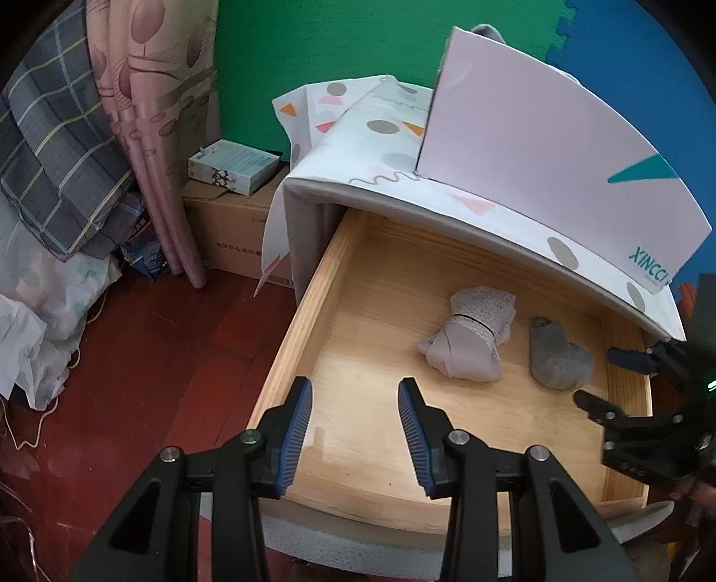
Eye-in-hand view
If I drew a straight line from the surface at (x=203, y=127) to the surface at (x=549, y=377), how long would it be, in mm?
770 mm.
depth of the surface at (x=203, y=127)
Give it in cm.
47.9 cm.
